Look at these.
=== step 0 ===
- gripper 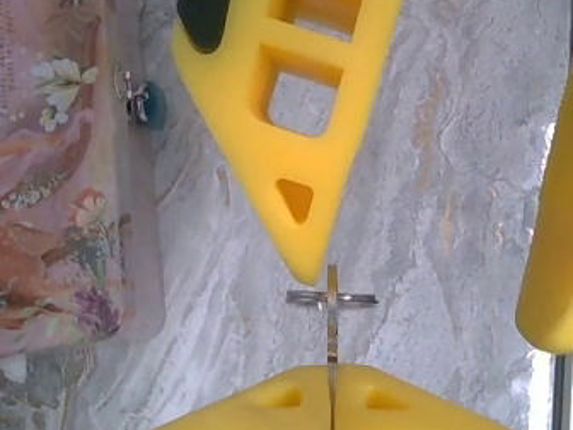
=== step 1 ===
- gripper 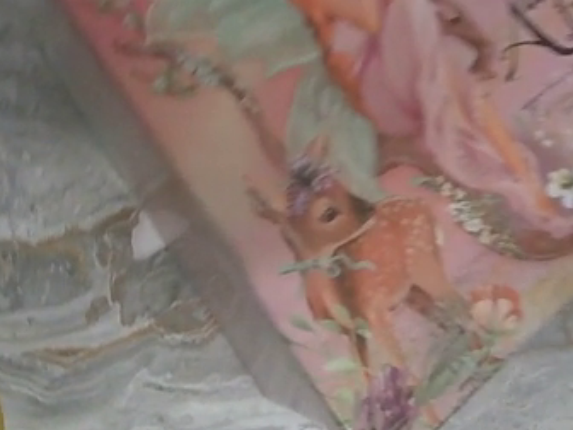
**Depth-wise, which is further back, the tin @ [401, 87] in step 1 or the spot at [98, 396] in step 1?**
The spot at [98, 396] in step 1.

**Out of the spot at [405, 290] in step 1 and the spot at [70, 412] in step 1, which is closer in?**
The spot at [405, 290] in step 1.

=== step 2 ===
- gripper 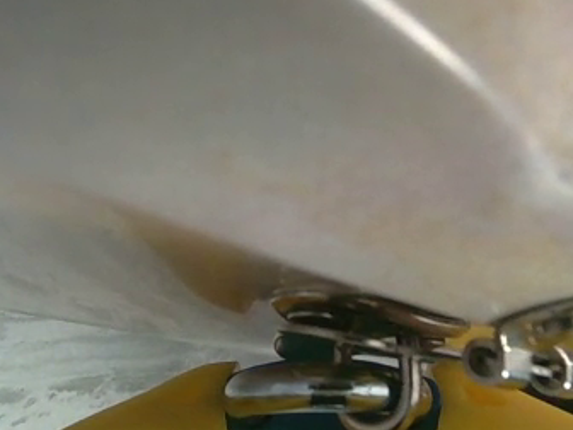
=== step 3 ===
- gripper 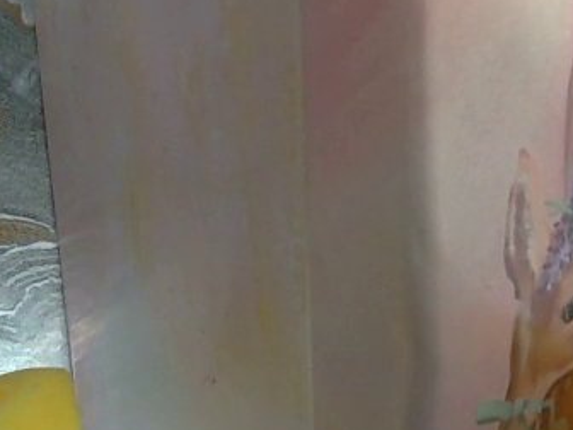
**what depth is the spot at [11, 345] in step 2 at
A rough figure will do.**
146 mm.

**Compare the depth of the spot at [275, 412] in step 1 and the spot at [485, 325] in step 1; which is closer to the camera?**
The spot at [485, 325] in step 1.

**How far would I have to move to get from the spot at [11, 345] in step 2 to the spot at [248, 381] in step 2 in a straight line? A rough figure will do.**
86 mm.

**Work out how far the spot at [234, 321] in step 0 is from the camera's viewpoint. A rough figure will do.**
379 mm.

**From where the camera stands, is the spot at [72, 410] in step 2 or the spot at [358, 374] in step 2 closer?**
The spot at [358, 374] in step 2.

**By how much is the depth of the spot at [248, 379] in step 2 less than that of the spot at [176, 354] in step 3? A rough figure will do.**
22 mm.

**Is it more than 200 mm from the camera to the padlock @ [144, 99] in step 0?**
Yes.

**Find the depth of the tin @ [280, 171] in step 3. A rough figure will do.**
72 mm.

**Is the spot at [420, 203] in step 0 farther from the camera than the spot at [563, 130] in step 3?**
Yes.

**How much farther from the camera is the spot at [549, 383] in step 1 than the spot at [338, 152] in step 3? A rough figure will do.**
240 mm.

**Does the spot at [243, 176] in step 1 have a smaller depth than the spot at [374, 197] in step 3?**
No.

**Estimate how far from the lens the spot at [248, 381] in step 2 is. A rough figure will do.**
80 mm.

